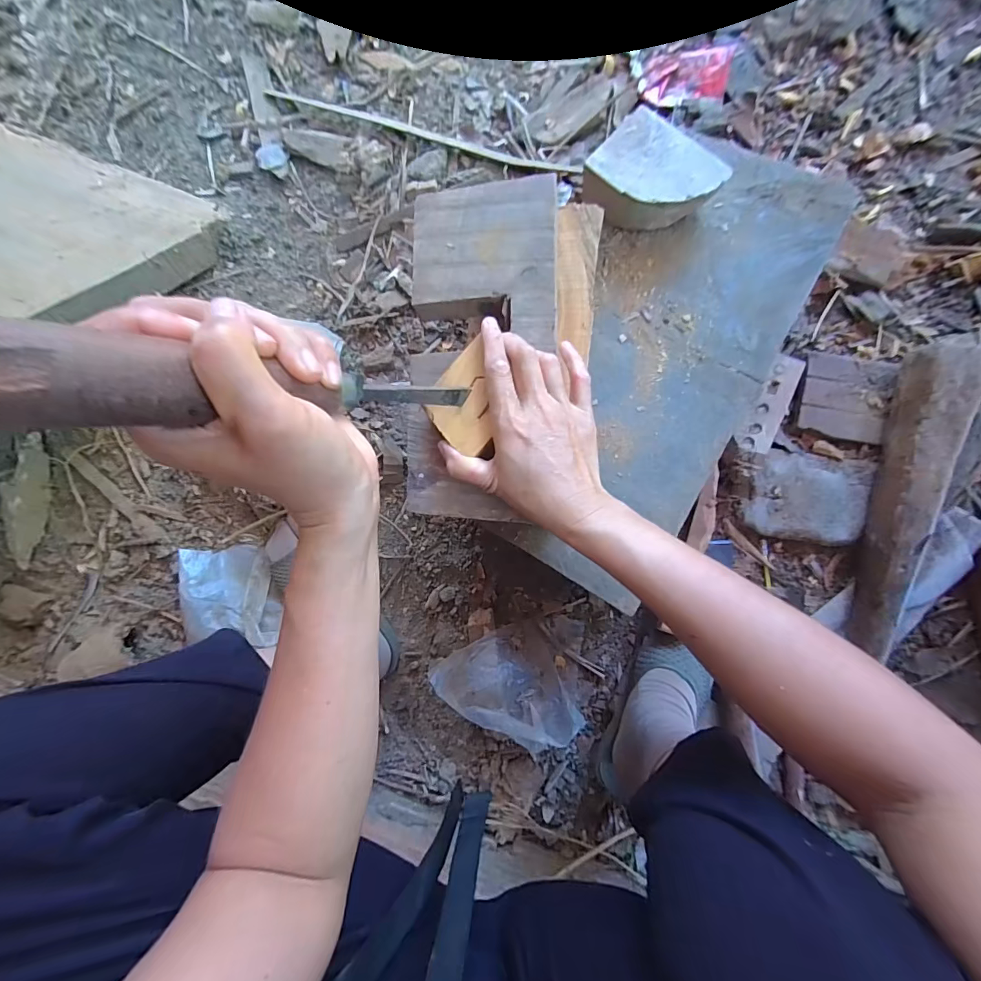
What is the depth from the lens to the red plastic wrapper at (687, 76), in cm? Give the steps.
Edges: (637, 85), (730, 71)
Physical size across the line of sight ≈ 11.9 cm
Size in pixels = √((730 − 637)² + (85 − 71)²) = 94 px
Focal length ≈ 430 px
Depth = focal length × physical size / size in pixels = 430 × 11.9 / 94 = 54.4 cm
